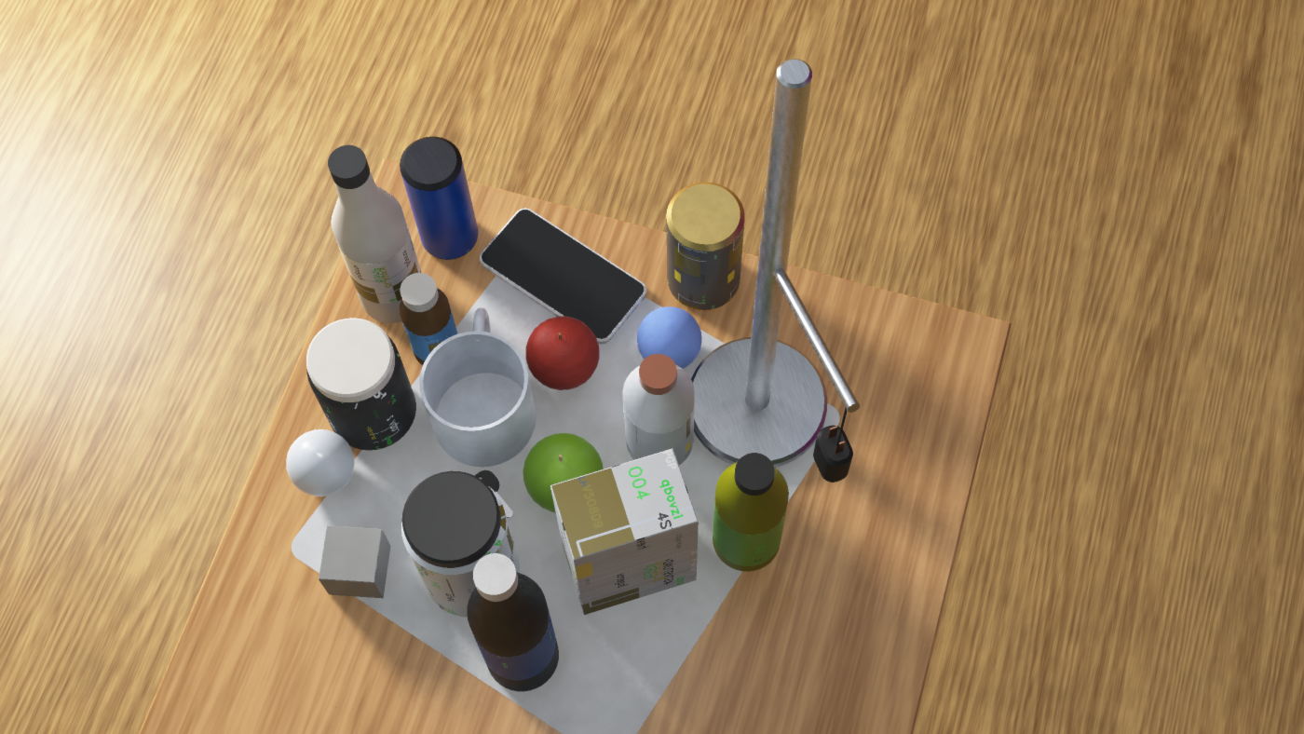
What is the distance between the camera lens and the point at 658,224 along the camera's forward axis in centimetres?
223.9

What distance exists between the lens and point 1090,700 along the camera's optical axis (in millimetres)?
1972

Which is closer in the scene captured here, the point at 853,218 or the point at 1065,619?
the point at 1065,619

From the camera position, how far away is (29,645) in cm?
201.7

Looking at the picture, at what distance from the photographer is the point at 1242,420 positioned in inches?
83.19

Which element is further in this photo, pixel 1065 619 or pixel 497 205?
pixel 1065 619

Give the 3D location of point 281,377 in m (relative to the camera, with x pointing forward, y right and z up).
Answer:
(2.156, -0.479, -0.014)

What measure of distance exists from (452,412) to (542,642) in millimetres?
271

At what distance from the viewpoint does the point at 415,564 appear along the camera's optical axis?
1294 mm

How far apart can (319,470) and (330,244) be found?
2.947 feet

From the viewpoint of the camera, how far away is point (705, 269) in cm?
142.0

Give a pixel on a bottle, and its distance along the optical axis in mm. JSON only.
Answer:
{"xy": [425, 315], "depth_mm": 1391}

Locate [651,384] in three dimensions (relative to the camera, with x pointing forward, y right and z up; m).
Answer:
(1.307, 0.000, -0.014)

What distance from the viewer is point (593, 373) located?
4.834ft

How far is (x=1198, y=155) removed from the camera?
2.27m

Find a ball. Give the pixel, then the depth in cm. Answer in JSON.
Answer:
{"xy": [670, 335], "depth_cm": 142.6}

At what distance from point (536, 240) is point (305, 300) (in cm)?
76.8

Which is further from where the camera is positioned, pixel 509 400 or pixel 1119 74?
pixel 1119 74

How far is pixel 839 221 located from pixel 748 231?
0.12m
